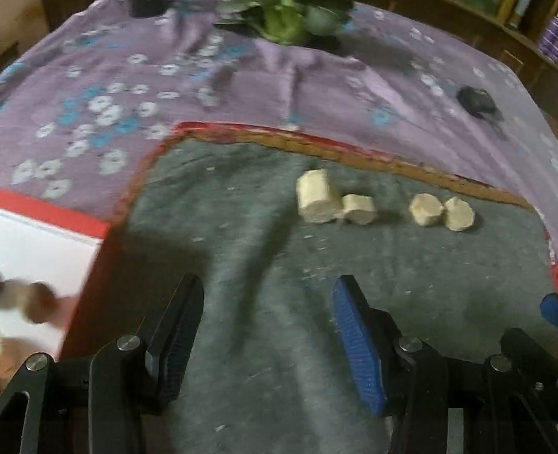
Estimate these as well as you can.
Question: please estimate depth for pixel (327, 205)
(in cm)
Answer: Approx. 21.0 cm.

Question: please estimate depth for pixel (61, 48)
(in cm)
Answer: Approx. 31.1 cm.

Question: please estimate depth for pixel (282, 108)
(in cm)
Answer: Approx. 29.1 cm.

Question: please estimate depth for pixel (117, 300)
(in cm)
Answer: Approx. 17.0 cm.

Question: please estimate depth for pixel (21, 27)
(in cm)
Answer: Approx. 90.2 cm.

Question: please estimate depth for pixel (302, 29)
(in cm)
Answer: Approx. 32.9 cm.

